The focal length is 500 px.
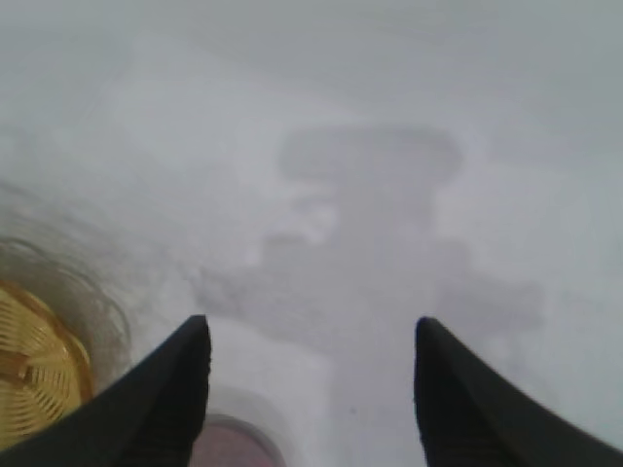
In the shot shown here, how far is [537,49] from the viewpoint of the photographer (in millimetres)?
247

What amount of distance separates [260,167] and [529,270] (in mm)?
142

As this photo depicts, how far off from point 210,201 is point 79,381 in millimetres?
102

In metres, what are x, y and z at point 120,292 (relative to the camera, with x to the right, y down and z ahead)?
(-0.100, 0.036, 0.259)

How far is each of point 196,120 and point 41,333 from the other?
0.425 feet

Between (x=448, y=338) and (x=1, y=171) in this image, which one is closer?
(x=448, y=338)

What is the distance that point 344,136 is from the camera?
25.4cm

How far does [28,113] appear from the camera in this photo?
0.273 meters

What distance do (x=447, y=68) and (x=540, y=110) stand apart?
0.163 ft

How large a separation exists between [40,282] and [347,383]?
16.7 centimetres

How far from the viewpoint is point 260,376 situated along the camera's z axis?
24.7 cm

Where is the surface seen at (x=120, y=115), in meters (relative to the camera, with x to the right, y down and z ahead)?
(-0.103, -0.057, 0.267)

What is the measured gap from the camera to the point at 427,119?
25.1 centimetres

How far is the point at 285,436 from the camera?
0.246 m

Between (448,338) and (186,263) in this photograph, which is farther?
(186,263)

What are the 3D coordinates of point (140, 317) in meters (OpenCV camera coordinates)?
(-0.089, 0.048, 0.256)

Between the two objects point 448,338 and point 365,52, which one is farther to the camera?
point 365,52

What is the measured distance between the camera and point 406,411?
240 millimetres

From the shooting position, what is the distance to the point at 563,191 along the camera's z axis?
0.243 metres

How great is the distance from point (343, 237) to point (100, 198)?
0.129m

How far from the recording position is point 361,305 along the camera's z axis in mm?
244
